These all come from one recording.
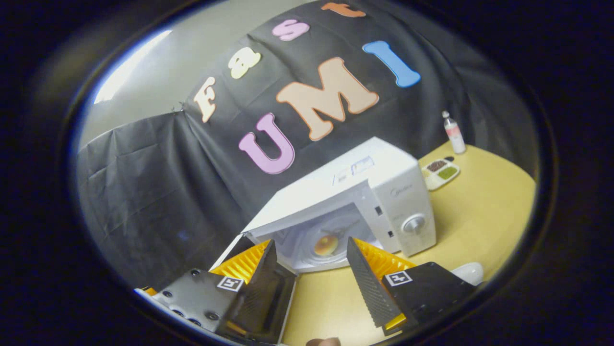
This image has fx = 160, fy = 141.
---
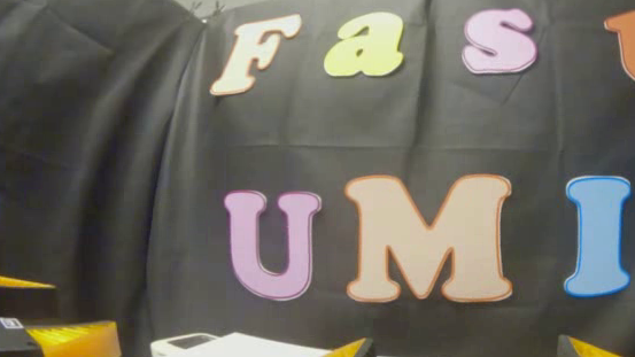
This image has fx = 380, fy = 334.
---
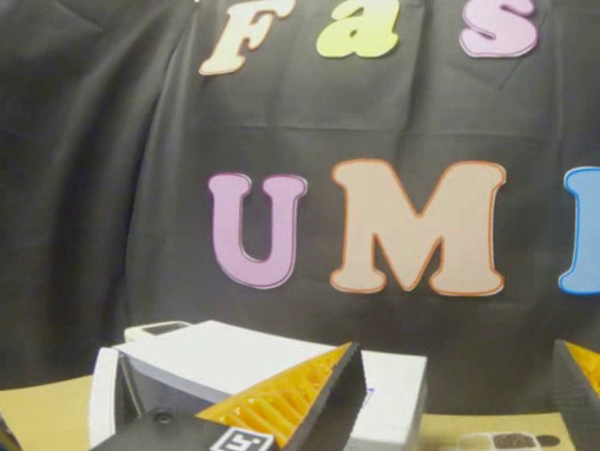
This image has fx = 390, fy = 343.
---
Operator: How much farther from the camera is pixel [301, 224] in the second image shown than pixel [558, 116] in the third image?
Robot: 257 millimetres.
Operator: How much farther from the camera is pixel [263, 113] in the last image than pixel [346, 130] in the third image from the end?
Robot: 307 millimetres.
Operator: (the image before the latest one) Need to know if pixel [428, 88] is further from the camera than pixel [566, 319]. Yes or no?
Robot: Yes.
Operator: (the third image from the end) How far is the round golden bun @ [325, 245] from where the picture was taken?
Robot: 423 millimetres.
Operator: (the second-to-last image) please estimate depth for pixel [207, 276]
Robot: 959 millimetres.
